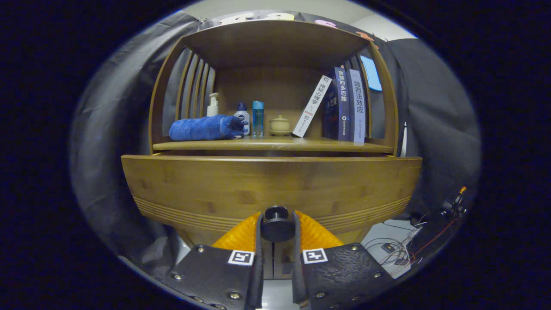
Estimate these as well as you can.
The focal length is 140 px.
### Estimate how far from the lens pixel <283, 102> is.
Around 0.549 m.

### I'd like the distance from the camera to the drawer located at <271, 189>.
Around 0.163 m.

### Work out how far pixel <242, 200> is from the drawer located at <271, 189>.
Around 0.041 m.

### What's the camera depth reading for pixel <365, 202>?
Around 0.172 m.

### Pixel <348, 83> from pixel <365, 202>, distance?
Around 0.373 m.

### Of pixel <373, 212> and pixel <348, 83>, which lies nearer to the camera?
Pixel <373, 212>.

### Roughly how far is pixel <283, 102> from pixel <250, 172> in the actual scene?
Around 0.494 m.

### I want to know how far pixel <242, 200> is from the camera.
Around 0.166 m.

